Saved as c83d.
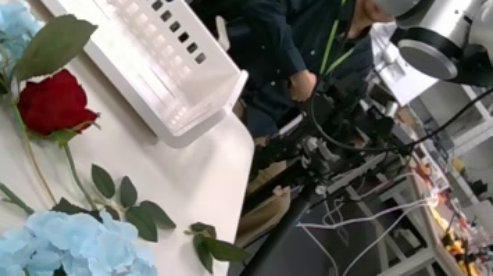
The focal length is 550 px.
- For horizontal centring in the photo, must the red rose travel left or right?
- Right.
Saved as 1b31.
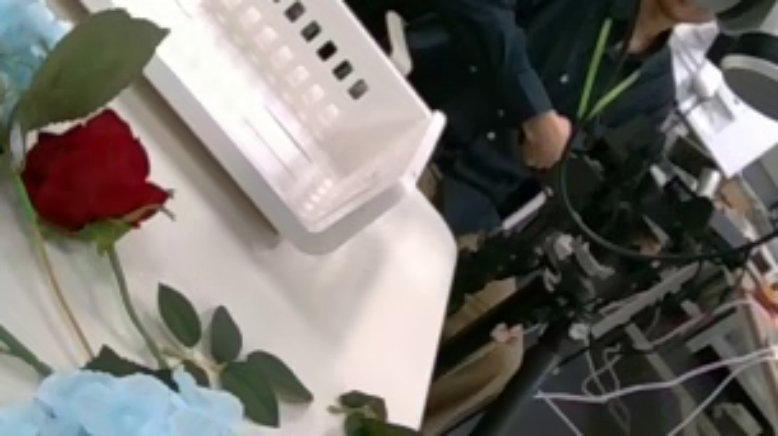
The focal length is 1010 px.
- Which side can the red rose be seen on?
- Left.
